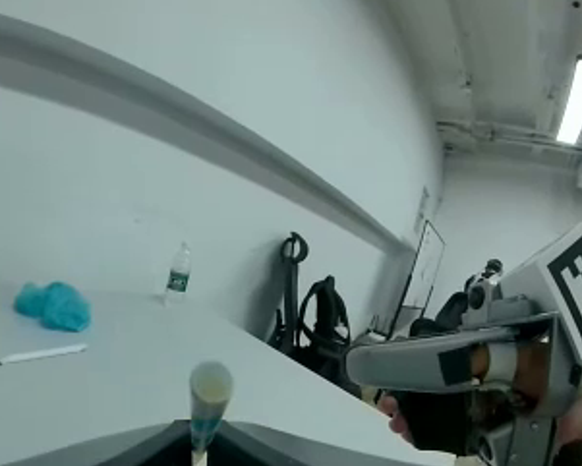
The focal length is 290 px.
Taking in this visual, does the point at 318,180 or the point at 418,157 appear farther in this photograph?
the point at 418,157

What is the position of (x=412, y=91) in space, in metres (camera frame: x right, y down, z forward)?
(1.167, -1.307, 2.744)

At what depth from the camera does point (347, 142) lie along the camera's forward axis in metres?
1.86

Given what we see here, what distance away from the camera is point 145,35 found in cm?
77.7

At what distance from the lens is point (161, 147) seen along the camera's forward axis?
101.2 cm

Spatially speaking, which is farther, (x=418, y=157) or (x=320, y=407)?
(x=418, y=157)

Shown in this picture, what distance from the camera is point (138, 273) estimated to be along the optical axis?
1.00 metres

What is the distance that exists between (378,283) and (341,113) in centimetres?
203.5

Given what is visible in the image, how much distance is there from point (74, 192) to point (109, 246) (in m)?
0.23

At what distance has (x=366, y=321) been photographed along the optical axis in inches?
129.69

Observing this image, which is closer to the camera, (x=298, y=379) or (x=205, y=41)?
(x=298, y=379)

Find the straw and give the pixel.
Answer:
[207,395]

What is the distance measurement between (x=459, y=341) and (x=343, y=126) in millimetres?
1783

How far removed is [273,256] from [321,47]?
3.809 feet

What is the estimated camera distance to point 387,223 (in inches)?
105.38

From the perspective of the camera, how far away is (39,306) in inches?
17.82

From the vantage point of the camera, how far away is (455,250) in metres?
3.87

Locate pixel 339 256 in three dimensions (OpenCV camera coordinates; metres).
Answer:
(0.373, 0.173, 2.327)
